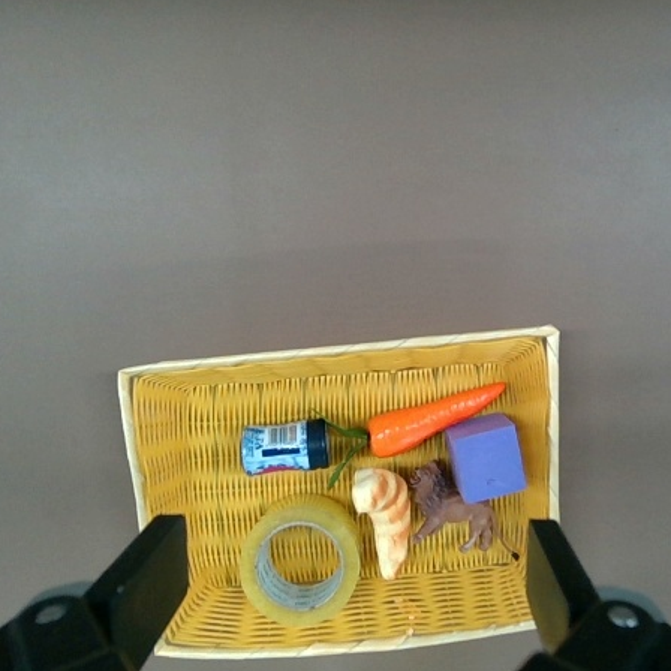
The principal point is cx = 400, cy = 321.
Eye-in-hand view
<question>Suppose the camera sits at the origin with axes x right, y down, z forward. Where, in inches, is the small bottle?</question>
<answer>[-4.2, 4.5, 20.9]</answer>
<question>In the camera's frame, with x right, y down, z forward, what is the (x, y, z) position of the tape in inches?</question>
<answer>[-4.0, 10.5, 21.4]</answer>
